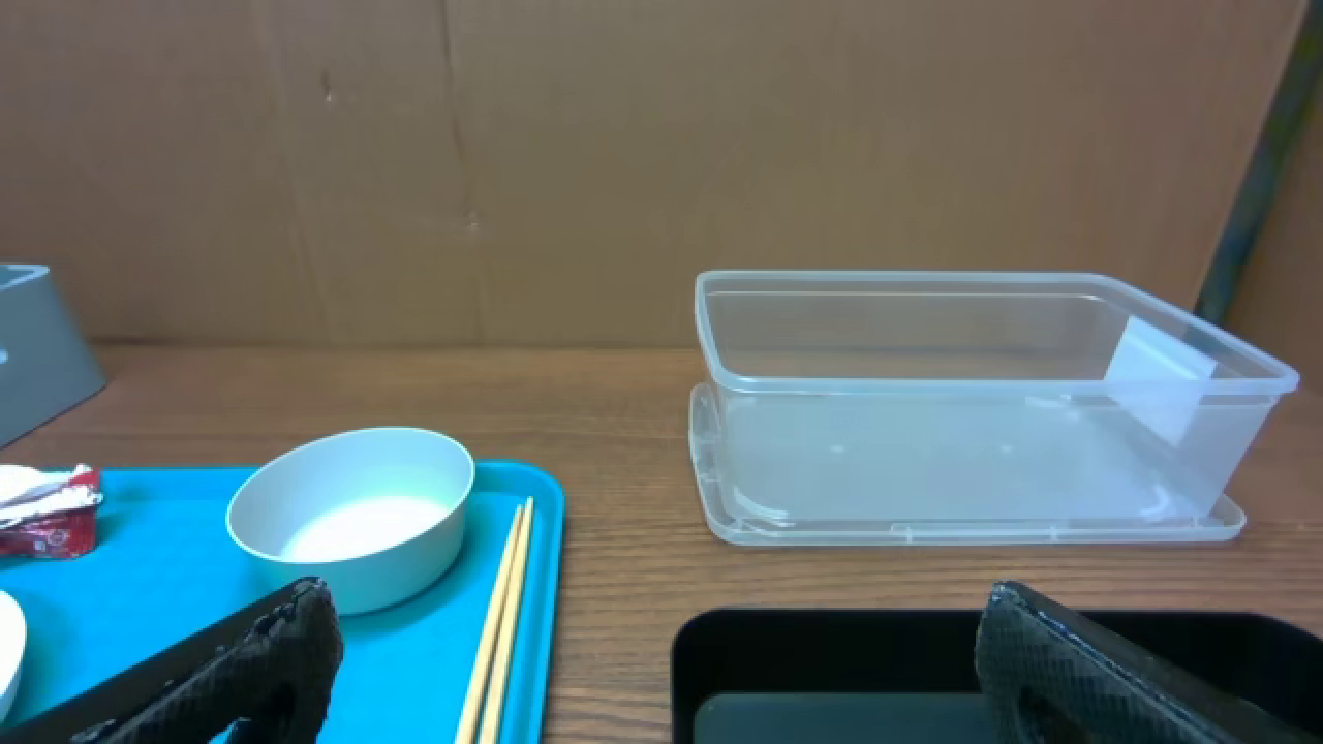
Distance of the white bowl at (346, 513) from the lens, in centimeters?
39.5 centimeters
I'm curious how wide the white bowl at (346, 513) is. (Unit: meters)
0.113 meters
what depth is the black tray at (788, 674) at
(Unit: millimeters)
287 millimeters
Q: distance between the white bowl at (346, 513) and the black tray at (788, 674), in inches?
10.5 inches
